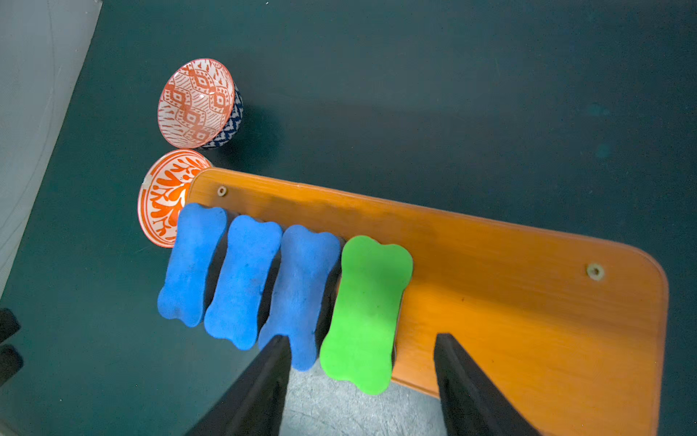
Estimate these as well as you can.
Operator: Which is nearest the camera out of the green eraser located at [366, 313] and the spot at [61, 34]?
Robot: The green eraser located at [366, 313].
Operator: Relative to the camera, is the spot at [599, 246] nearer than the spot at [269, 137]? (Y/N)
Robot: Y.
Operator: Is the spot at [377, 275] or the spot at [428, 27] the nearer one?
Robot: The spot at [377, 275].
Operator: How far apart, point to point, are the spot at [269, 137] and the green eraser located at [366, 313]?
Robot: 30.2 cm.
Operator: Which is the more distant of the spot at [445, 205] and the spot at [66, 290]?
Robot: The spot at [66, 290].
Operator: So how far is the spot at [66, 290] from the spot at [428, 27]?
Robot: 67.3 cm.
